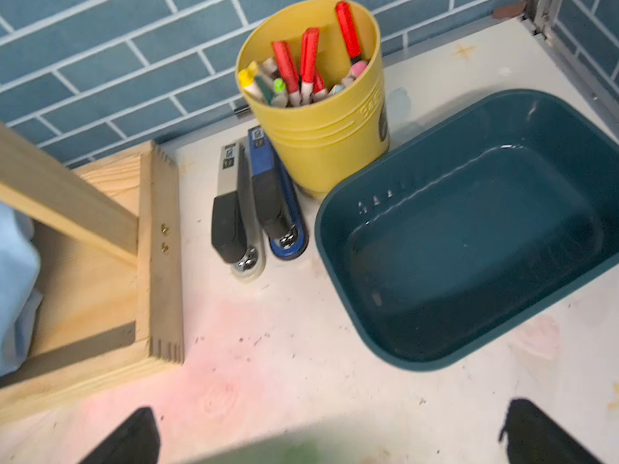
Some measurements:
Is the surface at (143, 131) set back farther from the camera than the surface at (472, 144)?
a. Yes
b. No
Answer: a
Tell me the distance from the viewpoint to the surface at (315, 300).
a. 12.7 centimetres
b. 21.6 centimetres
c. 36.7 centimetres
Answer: c
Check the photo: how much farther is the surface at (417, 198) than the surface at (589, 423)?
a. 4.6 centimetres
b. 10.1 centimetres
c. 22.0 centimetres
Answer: b
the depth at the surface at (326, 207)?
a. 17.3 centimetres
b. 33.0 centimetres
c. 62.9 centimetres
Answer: b
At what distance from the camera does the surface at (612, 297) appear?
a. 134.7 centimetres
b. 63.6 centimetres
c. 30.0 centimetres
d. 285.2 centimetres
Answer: c
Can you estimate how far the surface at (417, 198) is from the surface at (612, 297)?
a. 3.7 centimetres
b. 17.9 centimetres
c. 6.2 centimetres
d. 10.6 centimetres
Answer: b
